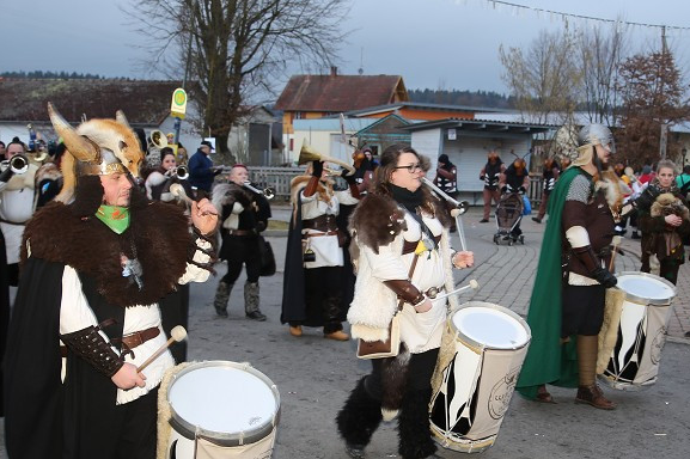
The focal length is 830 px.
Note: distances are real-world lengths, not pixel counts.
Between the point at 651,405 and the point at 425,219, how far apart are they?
2842 millimetres

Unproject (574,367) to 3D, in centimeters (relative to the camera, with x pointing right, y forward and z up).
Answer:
(182, 644, -109)

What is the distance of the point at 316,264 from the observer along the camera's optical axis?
334 inches

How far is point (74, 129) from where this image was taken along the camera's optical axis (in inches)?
139

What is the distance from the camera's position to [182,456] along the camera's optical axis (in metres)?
3.41

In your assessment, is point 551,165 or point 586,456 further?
point 551,165

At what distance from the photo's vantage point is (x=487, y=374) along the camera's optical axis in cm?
476

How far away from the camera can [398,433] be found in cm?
510

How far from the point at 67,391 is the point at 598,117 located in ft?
122

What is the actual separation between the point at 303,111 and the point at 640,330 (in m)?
55.3

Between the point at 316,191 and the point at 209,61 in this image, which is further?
the point at 209,61

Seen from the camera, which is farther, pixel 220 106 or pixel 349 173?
pixel 220 106

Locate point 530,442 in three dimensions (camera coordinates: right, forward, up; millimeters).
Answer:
(1251, 5464, -1440)

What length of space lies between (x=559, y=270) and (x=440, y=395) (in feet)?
5.62

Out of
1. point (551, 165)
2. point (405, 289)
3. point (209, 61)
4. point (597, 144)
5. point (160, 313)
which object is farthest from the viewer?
point (209, 61)

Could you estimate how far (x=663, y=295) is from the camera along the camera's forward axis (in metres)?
6.14

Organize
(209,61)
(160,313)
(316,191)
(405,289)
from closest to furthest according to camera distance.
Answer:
(160,313) < (405,289) < (316,191) < (209,61)

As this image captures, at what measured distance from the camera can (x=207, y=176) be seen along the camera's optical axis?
40.9 feet

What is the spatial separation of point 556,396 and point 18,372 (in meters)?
4.53

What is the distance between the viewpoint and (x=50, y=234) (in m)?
3.32

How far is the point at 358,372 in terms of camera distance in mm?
7213

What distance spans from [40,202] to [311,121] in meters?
31.8

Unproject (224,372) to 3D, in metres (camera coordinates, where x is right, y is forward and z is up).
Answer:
(-0.53, 3.66, -0.63)
